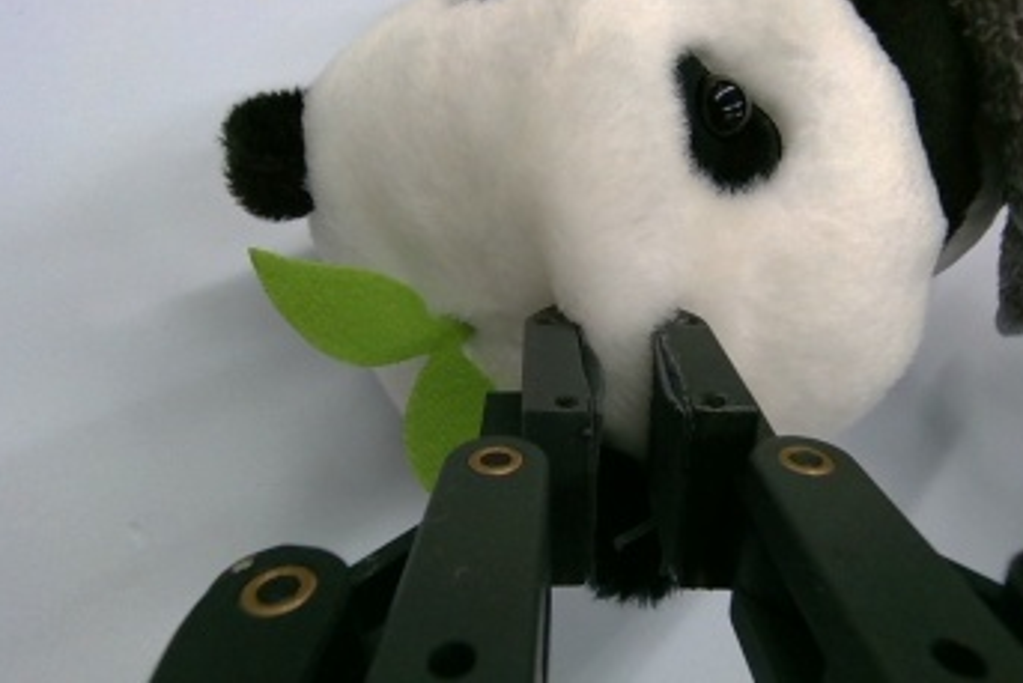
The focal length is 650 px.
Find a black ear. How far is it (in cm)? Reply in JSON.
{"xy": [266, 153], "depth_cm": 12.4}
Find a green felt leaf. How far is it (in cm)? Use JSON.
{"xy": [362, 314], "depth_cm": 12.5}
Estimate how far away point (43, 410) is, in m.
0.139
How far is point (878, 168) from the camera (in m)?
0.121
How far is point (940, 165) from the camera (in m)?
0.154
